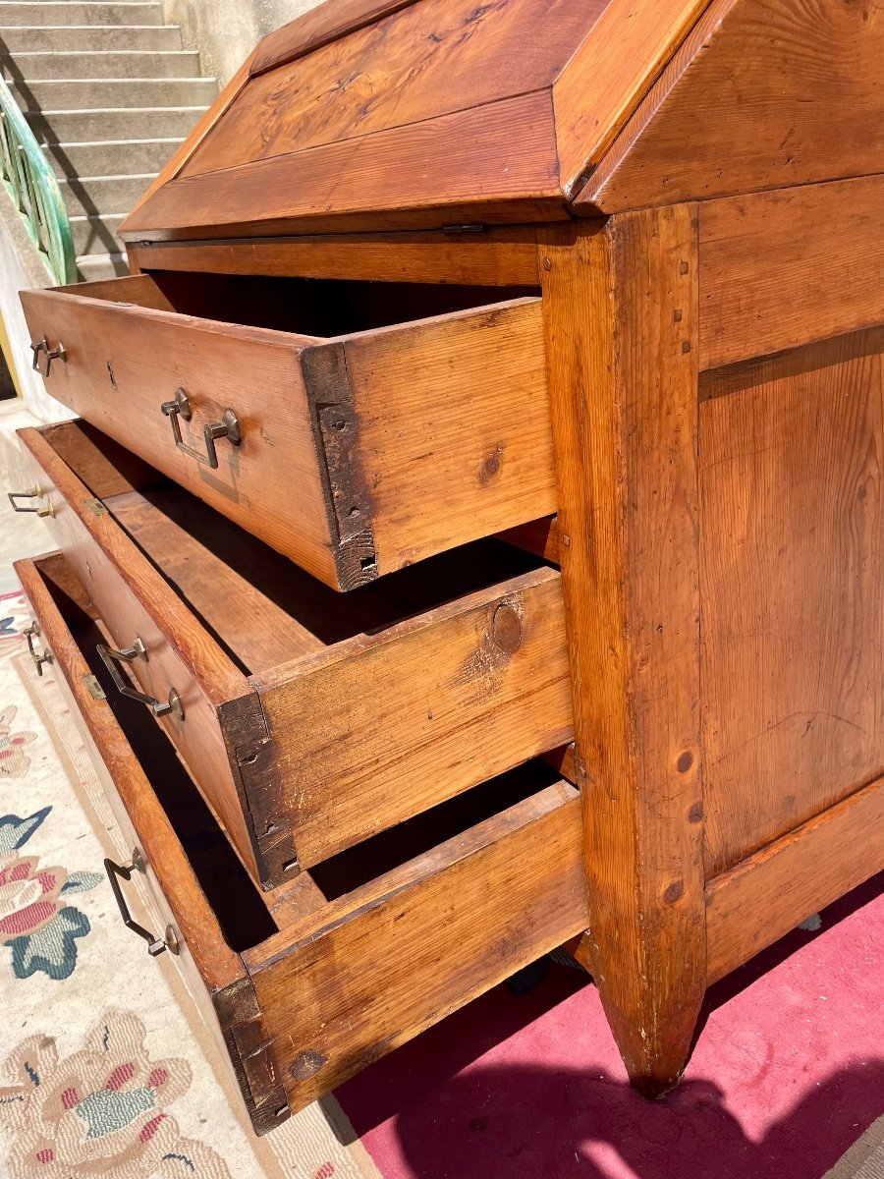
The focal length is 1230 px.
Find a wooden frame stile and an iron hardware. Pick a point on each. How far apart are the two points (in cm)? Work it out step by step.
Wooden frame stile: pixel (632, 608), depth ~ 92.8 cm
Iron hardware: pixel (124, 908), depth ~ 113.6 cm
Gap across the image ~ 51.7 cm
Depth gap = 113.6 - 92.8 = 20.8 cm
Straight-line distance = sqrt(gap across the image**2 + depth gap**2) = sqrt(51.7**2 + 20.8**2) = 55.7 cm
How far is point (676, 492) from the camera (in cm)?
92.5
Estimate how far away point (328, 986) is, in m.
0.942
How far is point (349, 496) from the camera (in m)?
0.832
